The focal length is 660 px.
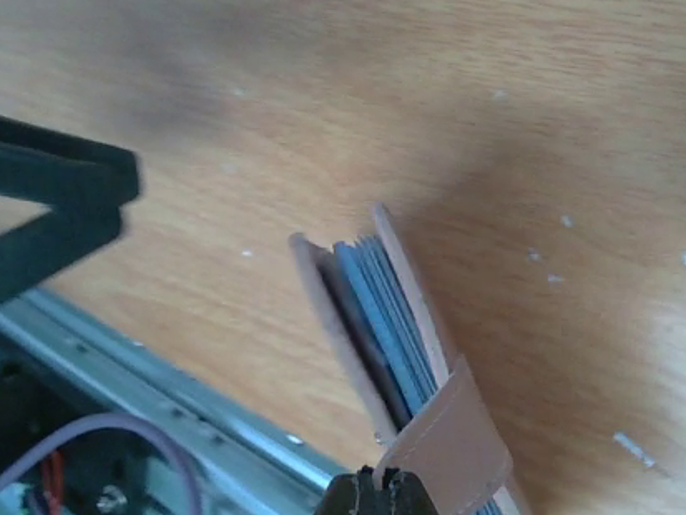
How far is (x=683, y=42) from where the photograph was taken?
0.153 meters

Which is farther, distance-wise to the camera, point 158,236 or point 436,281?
point 158,236

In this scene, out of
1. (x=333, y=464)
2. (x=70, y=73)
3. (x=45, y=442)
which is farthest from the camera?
(x=45, y=442)

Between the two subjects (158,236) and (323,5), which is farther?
(158,236)

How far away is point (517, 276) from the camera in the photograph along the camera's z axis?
18.9 cm

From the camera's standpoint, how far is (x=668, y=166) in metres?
0.159

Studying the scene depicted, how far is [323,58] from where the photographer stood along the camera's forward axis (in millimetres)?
220

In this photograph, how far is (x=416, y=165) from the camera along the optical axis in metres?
0.204

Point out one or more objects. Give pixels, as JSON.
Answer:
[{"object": "holder", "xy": [344, 318]}]

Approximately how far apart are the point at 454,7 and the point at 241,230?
0.383 ft

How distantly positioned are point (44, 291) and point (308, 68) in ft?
0.778

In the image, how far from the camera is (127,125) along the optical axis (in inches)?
11.46

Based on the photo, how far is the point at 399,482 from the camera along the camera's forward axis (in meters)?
0.087

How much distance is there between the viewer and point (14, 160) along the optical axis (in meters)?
0.136

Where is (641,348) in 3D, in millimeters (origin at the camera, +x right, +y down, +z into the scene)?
(80, 24, 170)

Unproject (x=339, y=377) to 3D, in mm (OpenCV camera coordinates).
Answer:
(-1, 44, 238)

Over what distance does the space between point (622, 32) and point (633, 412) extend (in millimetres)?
100

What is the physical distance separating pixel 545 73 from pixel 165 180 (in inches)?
6.61
